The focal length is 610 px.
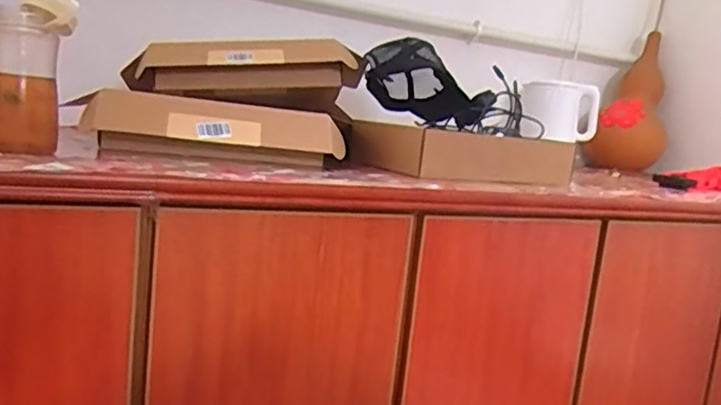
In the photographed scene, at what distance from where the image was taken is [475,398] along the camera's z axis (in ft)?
3.18

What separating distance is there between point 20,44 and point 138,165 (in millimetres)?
234

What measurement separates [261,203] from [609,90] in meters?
1.20

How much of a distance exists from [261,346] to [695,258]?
0.84 meters

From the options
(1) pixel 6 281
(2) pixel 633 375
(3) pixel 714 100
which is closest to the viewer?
(1) pixel 6 281

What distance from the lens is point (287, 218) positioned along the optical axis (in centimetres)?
83.1

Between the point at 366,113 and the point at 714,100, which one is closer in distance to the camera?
the point at 366,113

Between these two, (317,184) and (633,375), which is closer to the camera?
(317,184)

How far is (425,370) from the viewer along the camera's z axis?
37.22 inches

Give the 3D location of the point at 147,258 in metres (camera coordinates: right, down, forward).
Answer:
(-0.267, 0.071, 0.766)

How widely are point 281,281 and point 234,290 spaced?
63mm

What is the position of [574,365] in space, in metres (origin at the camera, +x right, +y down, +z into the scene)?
(0.367, 0.278, 1.045)

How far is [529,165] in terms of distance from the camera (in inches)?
42.38

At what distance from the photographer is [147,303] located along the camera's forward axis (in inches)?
30.69

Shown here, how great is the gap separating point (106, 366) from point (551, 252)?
693 mm

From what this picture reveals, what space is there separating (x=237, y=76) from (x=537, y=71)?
0.82 metres

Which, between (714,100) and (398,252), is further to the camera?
(714,100)

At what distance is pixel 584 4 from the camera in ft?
5.36

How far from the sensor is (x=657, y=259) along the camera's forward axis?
1.14 metres

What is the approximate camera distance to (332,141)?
3.096ft

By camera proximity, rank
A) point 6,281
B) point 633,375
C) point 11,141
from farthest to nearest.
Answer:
point 633,375 > point 11,141 > point 6,281

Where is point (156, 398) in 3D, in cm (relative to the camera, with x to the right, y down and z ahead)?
(-27.0, 26.0, 80.9)

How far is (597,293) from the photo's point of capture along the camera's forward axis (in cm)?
108.5
